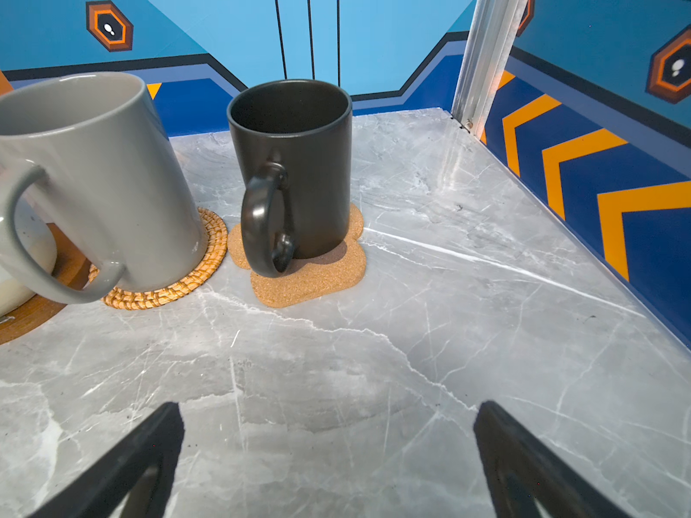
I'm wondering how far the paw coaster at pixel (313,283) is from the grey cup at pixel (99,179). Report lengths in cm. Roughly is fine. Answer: roughly 14 cm
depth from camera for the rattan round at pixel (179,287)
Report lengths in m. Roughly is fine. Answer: roughly 0.21 m
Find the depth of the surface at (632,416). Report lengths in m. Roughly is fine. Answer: roughly 0.17 m
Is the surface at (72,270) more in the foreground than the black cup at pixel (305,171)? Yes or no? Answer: no
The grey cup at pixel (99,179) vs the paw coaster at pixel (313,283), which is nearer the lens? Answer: the grey cup
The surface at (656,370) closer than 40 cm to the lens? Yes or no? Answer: yes
